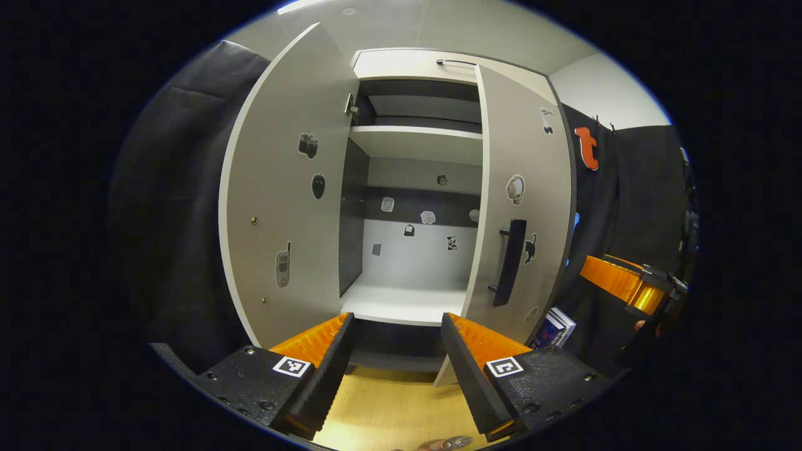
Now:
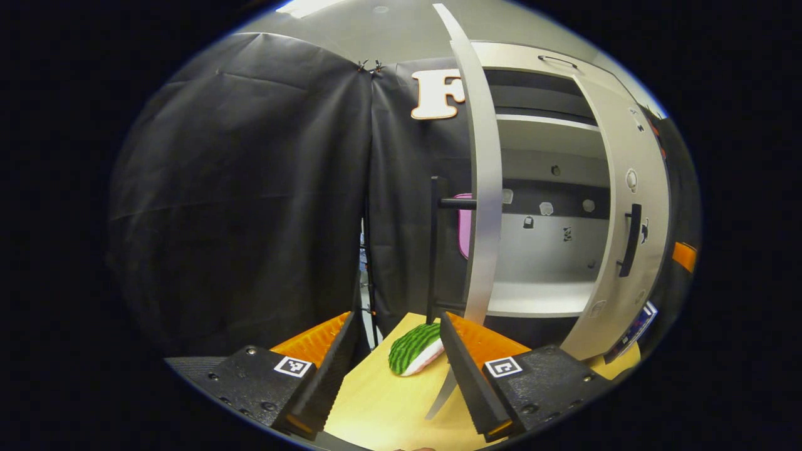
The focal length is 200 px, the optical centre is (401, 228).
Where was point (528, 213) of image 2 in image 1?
[409, 221]
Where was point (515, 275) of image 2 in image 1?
[394, 281]
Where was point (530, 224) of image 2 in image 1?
[411, 232]
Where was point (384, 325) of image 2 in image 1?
hidden
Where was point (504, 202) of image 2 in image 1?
[383, 209]
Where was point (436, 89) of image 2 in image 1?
hidden
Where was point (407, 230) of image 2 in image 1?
hidden
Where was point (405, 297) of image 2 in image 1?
hidden
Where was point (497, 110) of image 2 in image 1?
[394, 120]
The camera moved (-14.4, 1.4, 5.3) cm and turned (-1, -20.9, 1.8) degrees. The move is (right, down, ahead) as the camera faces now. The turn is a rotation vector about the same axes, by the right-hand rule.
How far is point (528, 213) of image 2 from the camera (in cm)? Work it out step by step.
In image 1: (409, 221)
Lens distortion: too large to triangulate
Depth: about 51.5 cm
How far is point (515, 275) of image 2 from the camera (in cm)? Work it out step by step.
In image 1: (394, 281)
Lens distortion: too large to triangulate
Depth: about 51.6 cm
